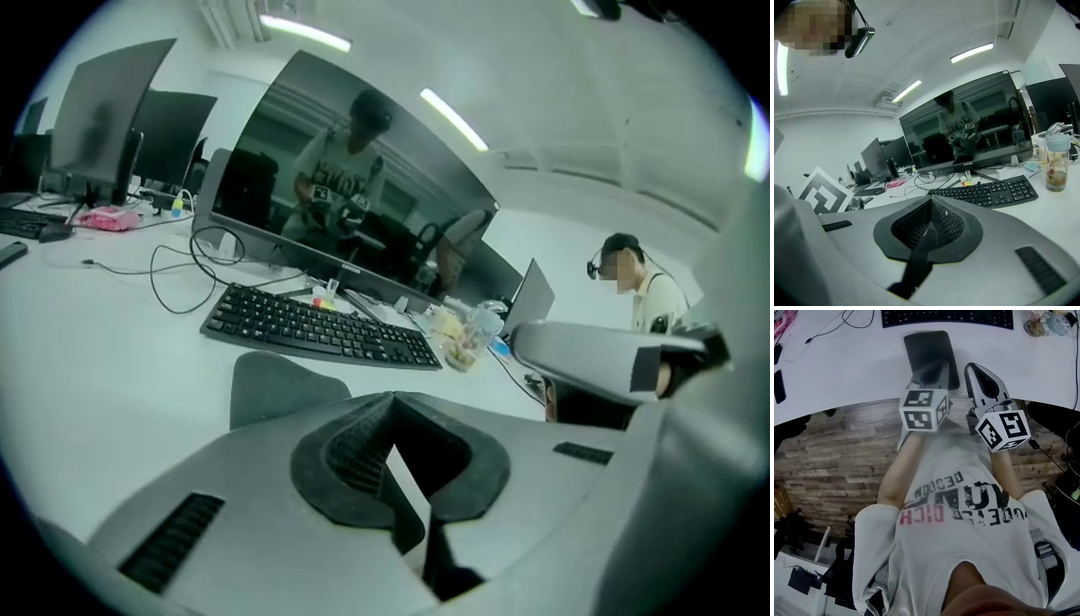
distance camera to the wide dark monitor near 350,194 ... 312mm.
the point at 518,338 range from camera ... 83mm.
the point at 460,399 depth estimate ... 323mm.
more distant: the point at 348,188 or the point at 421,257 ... The point at 421,257.
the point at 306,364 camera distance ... 233mm.
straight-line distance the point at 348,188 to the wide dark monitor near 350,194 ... 12mm.
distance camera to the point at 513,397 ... 430mm.
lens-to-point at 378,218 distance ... 356mm.
